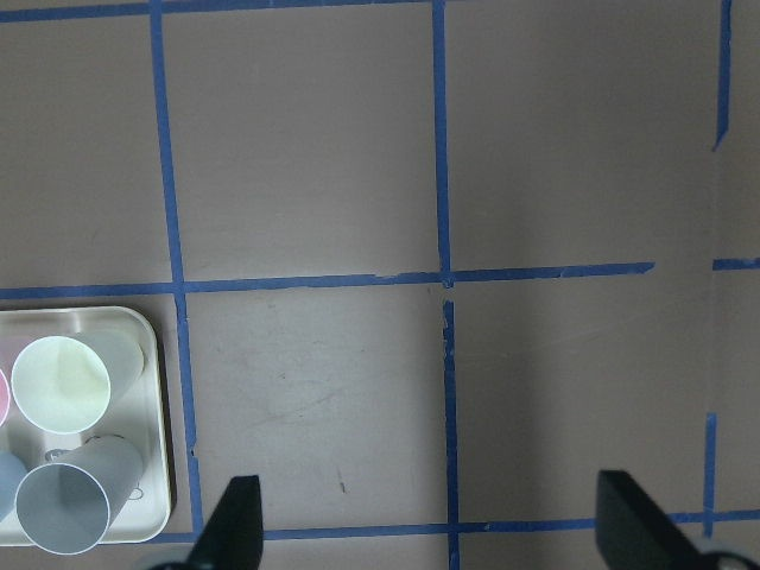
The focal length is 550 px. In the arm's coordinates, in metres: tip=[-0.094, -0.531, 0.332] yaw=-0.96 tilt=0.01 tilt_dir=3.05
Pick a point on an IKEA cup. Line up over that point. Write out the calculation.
IKEA cup: at (69, 499)
Going straight down, the gripper lands at: (399, 308)
Gap right in the image: about -0.278 m
Gap up in the image: about -0.152 m
Image right, in the arm's axes = (cos(yaw), sin(yaw)) = (cos(-0.96), sin(-0.96)) = (0.574, -0.819)
Image up, in the arm's axes = (-sin(yaw), cos(yaw)) = (0.819, 0.574)
Move = gap right * image right + gap up * image up = -0.278 * (0.574, -0.819) + (-0.152) * (0.819, 0.574) = (-0.284, 0.140) m
Goal = tip + move = (-0.094, -0.531) + (-0.284, 0.140) = (-0.378, -0.391) m
Length of the move = sqrt((-0.284)^2 + 0.140^2) = 0.317 m
Lined up before the move (within 0.02 m)? 0.317 >= 0.02, so no
